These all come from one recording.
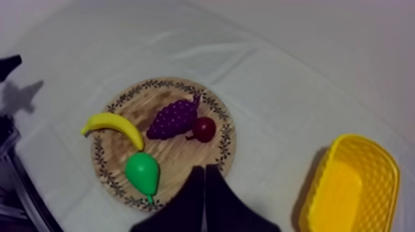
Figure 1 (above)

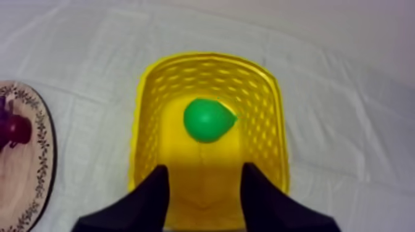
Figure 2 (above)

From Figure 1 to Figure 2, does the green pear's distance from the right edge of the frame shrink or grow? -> shrink
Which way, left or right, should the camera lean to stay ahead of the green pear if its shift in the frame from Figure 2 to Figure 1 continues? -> left
